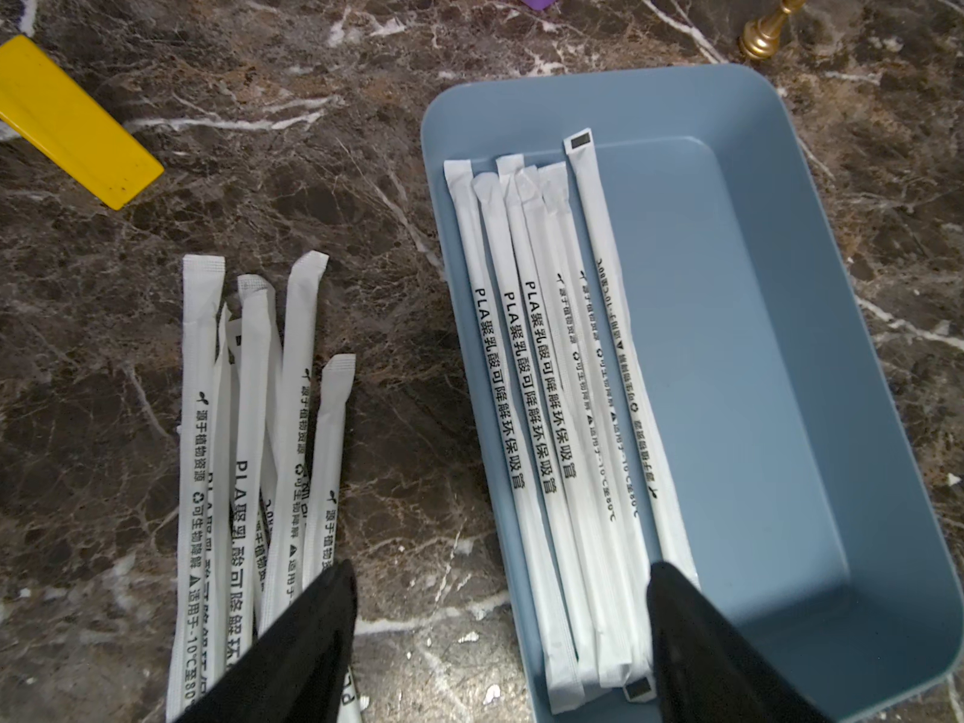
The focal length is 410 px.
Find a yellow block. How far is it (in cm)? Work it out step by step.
Location: (14, 81)
Endpoints: (38, 147), (86, 94)
Size in the image = sqrt((86 - 38)**2 + (147 - 94)**2) = 72 px
Physical size ~ 2.8 cm
Distance = focal length * physical size / size in the image = 410 * 2.8 / 72 = 15.9 cm
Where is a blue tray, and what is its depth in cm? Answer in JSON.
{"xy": [817, 540], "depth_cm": 20.5}
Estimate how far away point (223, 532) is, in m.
0.160
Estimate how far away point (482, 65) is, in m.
0.235
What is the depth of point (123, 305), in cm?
18.2
